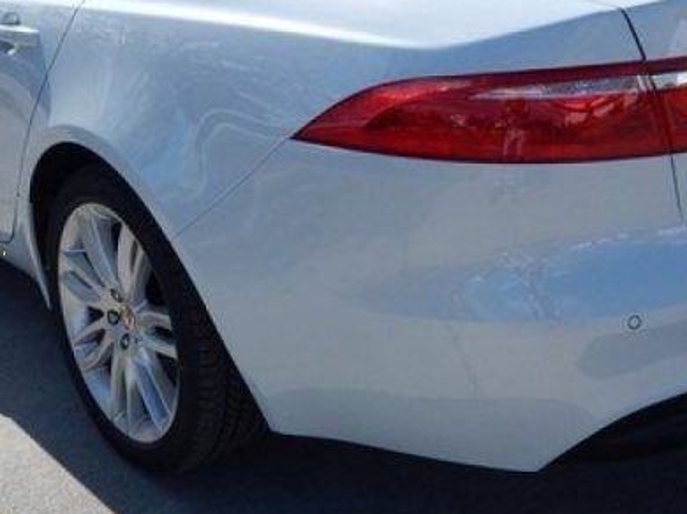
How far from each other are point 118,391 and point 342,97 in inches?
47.6

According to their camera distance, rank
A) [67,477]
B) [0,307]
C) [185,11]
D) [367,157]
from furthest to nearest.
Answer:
[0,307] → [67,477] → [185,11] → [367,157]

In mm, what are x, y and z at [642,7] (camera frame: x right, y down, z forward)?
(546, -456, 1900)

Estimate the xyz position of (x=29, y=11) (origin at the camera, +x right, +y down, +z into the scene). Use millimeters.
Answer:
(-863, -674, 2843)

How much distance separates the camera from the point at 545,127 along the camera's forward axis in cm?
186

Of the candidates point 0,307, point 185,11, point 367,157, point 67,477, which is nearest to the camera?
point 367,157

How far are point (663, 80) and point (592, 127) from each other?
0.17 metres

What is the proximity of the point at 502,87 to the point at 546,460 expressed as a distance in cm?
72

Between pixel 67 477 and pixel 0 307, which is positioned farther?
pixel 0 307

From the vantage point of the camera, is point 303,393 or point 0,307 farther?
point 0,307

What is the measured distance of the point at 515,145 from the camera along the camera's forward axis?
1.87 meters

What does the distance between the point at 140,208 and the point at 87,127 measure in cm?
26

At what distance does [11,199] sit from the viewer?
120 inches

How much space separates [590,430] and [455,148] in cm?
59

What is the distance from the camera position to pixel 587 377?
1.94 meters

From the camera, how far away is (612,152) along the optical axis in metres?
1.89

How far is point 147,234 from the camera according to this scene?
2.44 metres

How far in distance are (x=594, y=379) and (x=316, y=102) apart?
28.7 inches

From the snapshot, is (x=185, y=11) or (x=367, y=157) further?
(x=185, y=11)

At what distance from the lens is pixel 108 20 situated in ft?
8.37

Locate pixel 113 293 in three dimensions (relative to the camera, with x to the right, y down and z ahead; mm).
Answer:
(-593, 91, 2735)

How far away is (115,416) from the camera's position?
2.83 meters

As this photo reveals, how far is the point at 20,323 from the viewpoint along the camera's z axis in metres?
3.73
